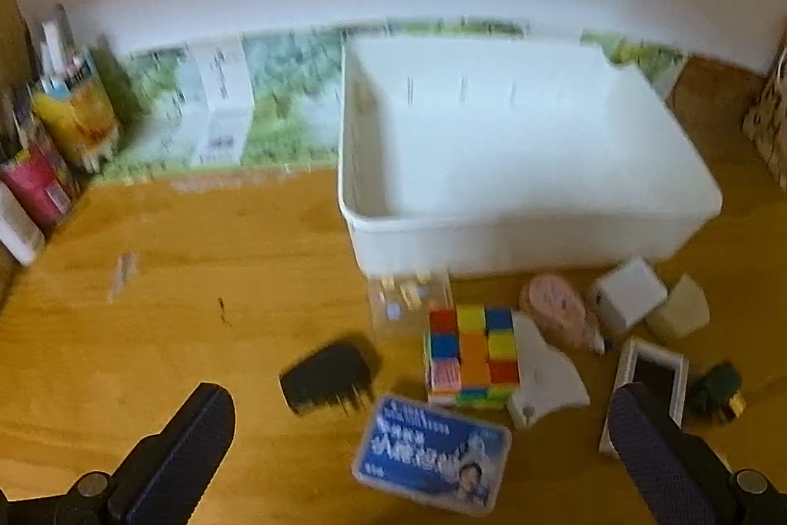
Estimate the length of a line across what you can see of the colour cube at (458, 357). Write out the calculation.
Real size ≈ 5.8 cm
Edges: (425, 357), (517, 357)
Size in the image = 517 - 425 = 92 px
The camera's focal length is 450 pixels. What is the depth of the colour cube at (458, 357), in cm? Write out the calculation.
Distance = focal length * real size / size in the image = 450 * 5.8 / 92 = 28.4 cm
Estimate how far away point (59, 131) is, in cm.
34.8
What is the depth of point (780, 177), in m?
0.465
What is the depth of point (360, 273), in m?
0.363
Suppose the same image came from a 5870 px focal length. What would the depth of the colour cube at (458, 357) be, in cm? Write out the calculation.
Distance = focal length * real size / size in the image = 5870 * 5.8 / 92 = 370.1 cm
